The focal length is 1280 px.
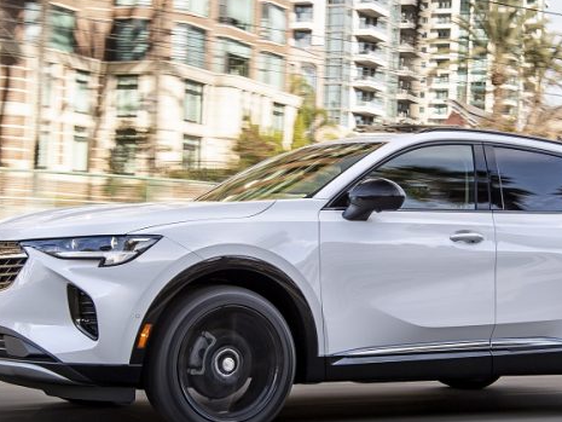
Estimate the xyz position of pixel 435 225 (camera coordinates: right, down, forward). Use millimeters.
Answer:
(835, 78, 6891)

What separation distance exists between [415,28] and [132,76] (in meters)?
29.7

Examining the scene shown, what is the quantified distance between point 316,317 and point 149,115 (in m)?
27.9

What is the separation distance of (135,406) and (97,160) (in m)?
35.2

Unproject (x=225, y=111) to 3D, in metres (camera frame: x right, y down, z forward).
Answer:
(-2.53, -4.53, 58.84)

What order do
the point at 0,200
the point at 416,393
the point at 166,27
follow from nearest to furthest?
the point at 416,393, the point at 0,200, the point at 166,27

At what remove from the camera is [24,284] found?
19.5ft

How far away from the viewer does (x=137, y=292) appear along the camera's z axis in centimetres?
592

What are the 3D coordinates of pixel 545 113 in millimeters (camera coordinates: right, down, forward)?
(8463, -3131, 40755)

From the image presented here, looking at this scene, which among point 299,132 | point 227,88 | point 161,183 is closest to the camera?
point 161,183

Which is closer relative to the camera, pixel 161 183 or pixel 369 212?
pixel 369 212

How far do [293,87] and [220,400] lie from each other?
59.6 metres

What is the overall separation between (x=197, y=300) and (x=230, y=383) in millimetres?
463

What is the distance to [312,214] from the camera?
6.53 metres

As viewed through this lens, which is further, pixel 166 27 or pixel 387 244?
pixel 166 27

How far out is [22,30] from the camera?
135 feet

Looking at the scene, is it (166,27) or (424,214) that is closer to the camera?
(424,214)

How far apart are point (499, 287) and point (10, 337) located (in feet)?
8.91

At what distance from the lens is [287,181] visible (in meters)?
6.94

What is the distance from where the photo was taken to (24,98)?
4839 centimetres

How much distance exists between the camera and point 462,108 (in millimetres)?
42198

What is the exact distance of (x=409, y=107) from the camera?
749 inches

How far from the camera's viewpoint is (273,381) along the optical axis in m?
6.31
